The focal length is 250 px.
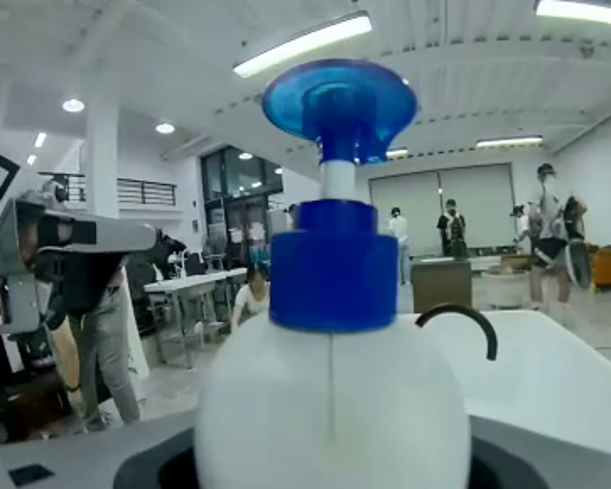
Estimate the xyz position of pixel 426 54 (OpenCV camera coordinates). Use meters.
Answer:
(1.156, -1.958, 2.155)

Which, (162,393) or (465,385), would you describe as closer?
(465,385)

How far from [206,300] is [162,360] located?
0.89 metres

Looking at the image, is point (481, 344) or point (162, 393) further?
point (162, 393)

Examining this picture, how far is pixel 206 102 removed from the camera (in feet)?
9.64

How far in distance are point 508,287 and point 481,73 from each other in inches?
103.46

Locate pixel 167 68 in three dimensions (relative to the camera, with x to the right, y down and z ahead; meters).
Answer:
(-1.363, -1.769, 2.184)

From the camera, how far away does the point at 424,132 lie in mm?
4291

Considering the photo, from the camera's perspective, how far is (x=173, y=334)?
2472 millimetres

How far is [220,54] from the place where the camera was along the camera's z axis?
2.17 m

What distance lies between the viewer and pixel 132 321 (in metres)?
2.01

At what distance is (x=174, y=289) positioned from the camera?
7.079 ft

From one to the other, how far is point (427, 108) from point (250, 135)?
2766 millimetres

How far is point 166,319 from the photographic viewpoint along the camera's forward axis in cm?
269.2

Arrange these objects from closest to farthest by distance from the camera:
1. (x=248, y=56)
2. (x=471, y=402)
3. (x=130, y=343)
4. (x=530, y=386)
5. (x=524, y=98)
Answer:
1. (x=530, y=386)
2. (x=471, y=402)
3. (x=130, y=343)
4. (x=248, y=56)
5. (x=524, y=98)

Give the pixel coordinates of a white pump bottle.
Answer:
[331,430]

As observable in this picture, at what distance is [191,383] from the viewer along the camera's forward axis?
6.034ft

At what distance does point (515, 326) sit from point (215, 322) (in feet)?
9.24
